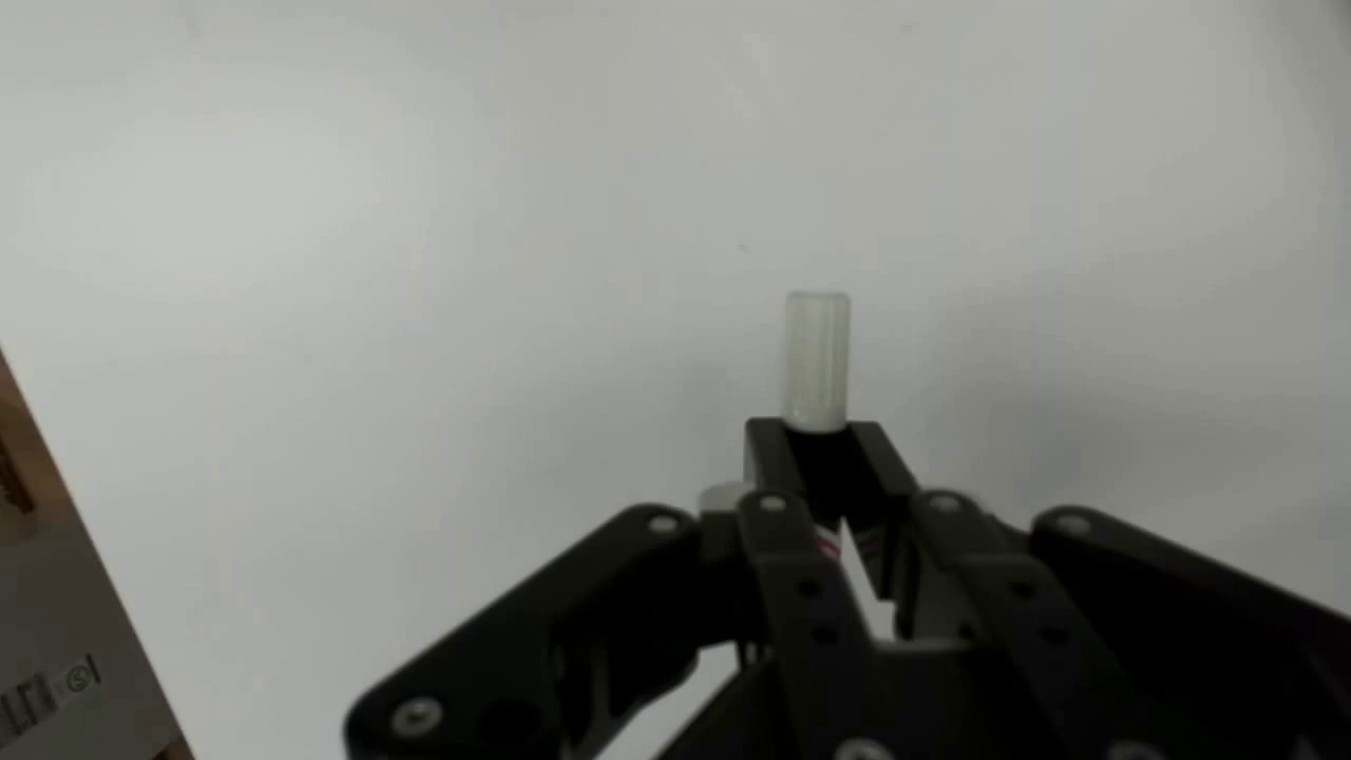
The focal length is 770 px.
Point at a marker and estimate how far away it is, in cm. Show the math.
Location: (816, 362)
Opposite edges: (784, 361), (849, 363)
Span in the image = √((849 - 784)² + (363 - 361)²) = 65 px
Real span ≈ 1.5 cm
Distance from the camera = focal length · real span / span in the image = 770 · 1.5 / 65 = 17.8 cm
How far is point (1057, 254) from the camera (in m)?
0.241
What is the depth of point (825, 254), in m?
0.251
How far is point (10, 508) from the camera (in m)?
1.089
